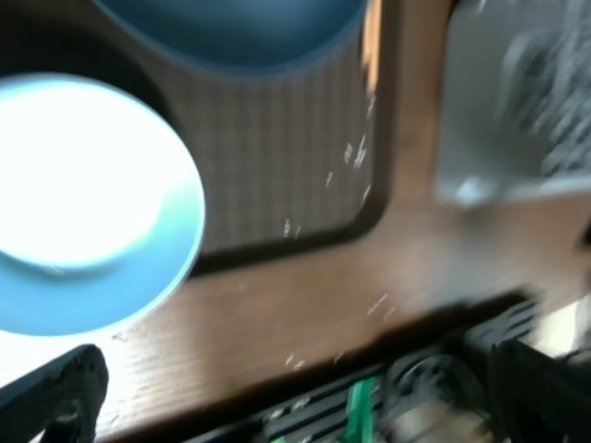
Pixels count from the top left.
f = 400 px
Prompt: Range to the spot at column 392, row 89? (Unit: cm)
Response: 31.9 centimeters

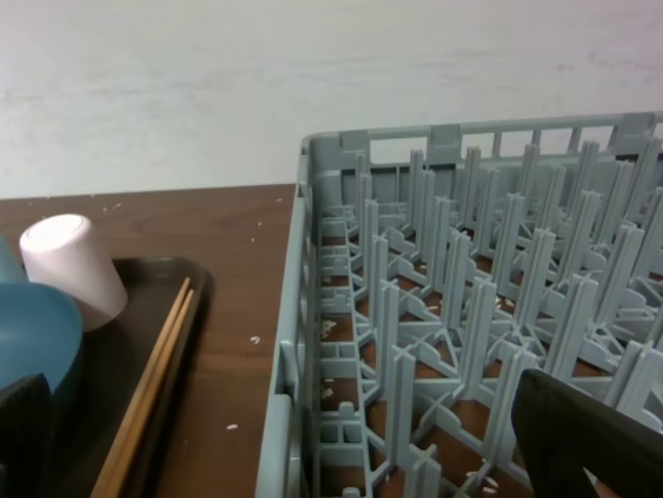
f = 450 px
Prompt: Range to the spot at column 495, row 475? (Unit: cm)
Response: 25.4 centimeters

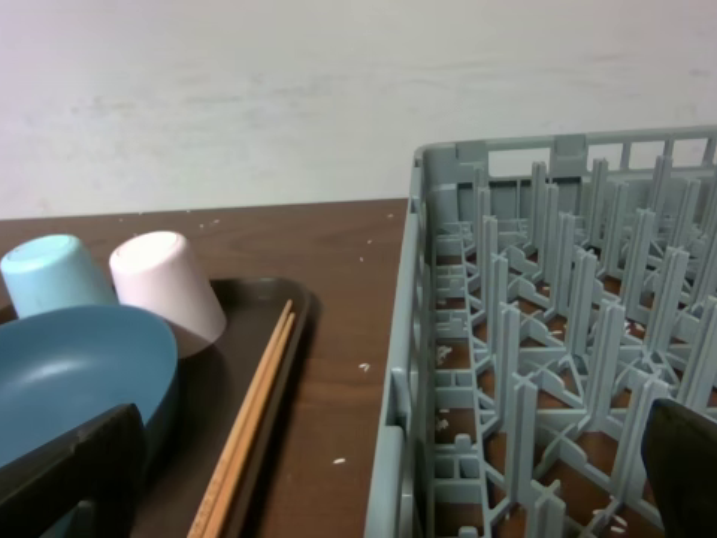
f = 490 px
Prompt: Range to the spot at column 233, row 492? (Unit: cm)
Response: 27.5 centimeters

